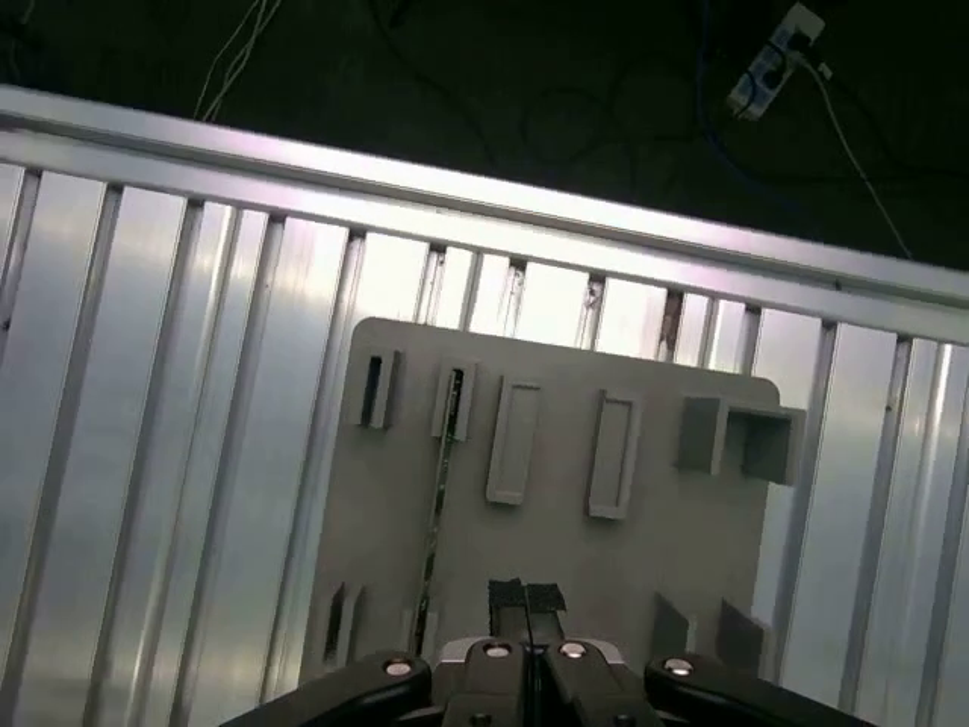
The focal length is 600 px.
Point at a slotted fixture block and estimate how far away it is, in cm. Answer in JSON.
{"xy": [772, 427], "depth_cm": 26.4}
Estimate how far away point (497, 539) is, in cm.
28.2
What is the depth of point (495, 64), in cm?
113.9
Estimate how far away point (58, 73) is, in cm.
112.3
